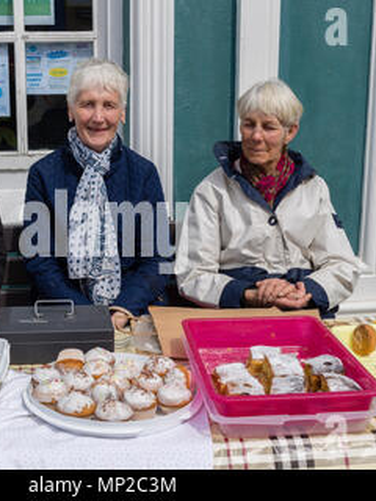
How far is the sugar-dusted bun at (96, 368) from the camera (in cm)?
138.7
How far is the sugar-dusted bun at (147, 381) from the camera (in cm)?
132.4
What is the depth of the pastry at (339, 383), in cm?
126.7
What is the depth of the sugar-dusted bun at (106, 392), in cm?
129.1
